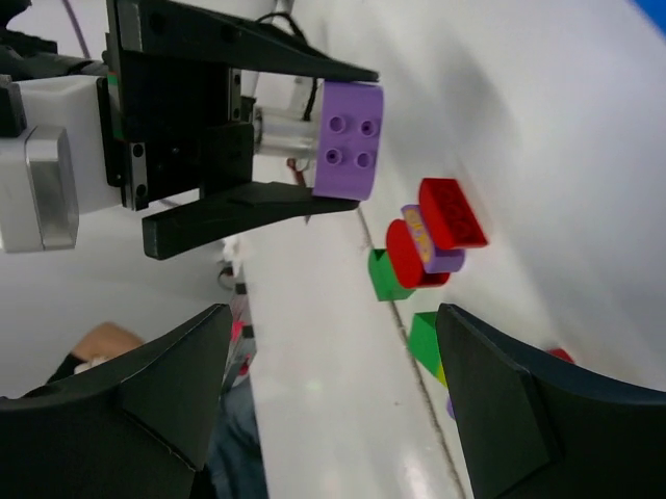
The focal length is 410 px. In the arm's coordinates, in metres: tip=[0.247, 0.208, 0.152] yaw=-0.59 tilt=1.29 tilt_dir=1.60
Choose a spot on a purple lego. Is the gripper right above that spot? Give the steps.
Purple lego: at (352, 111)
Going straight down, the gripper lands at: (604, 298)
Gap right in the image: about -0.044 m
Gap up in the image: about 0.097 m
Image right, in the arm's axes = (cos(yaw), sin(yaw)) = (cos(-0.59), sin(-0.59)) = (0.831, -0.556)
Image up, in the arm's axes = (-sin(yaw), cos(yaw)) = (0.556, 0.831)
Move = gap right * image right + gap up * image up = -0.044 * (0.831, -0.556) + 0.097 * (0.556, 0.831) = (0.017, 0.105) m
New position = tip + move = (0.247, 0.208) + (0.017, 0.105) = (0.264, 0.313) m
Distance to move = sqrt(0.017^2 + 0.105^2) = 0.106 m
Lined up (within 0.02 m)? 0.106 >= 0.02, so no
